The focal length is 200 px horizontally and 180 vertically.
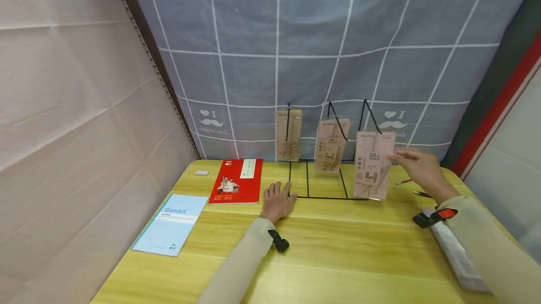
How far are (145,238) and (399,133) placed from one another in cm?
87.6

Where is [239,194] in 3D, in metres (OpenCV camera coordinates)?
(-0.108, 0.163, 0.668)

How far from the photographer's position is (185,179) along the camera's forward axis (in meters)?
0.752

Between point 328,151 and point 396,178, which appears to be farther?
point 396,178

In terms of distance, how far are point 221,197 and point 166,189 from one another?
0.235 m

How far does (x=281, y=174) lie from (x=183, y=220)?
36.3 centimetres

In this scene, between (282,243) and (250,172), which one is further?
(250,172)

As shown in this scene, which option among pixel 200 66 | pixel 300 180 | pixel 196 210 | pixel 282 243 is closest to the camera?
pixel 282 243

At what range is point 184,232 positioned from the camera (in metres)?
0.572

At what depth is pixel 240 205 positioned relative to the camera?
0.638 m

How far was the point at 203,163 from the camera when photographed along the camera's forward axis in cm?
84.6

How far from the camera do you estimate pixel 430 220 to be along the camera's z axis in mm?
379

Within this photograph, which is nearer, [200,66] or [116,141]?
[116,141]

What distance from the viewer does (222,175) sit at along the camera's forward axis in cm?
75.2

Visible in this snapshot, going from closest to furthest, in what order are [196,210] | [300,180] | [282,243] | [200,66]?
[282,243] < [200,66] < [196,210] < [300,180]

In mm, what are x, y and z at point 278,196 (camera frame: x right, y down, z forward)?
(22, 158, 621)

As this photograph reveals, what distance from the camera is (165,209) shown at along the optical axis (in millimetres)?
645

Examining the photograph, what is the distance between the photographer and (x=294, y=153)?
0.695 metres

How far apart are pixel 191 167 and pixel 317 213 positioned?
1.802ft

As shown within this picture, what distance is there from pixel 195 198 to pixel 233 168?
0.187 meters

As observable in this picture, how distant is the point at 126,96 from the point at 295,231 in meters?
0.627

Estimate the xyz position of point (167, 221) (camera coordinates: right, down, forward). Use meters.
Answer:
(-0.321, 0.241, 0.607)

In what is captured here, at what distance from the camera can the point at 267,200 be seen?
0.618 m
